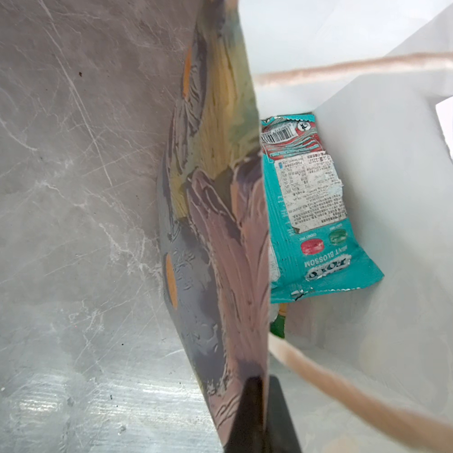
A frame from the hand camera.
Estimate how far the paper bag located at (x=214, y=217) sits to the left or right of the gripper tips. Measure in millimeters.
18 millimeters to the left.
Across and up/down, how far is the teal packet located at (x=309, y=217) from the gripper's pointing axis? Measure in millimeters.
38 millimeters to the right; 27 millimeters down.
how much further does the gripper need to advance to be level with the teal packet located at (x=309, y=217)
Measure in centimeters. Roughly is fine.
Approximately 17 centimeters.
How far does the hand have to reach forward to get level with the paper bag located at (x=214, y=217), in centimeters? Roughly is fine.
Approximately 3 centimeters.
